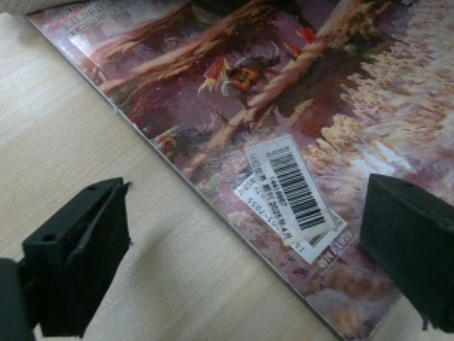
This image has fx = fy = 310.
If a scanner swept across the photo starting from its left edge, which would it reach first, the colourful magazine seen at (371, 87) or the white barcode sticker seen at (291, 195)?
The white barcode sticker
Which side of the colourful magazine seen at (371, 87), left or right in the camera view, faces away from the white barcode sticker seen at (291, 195)?
Right
Discarding the one that sits lower in the picture, which of the colourful magazine seen at (371, 87) or the white barcode sticker seen at (291, 195) is kept?
The colourful magazine
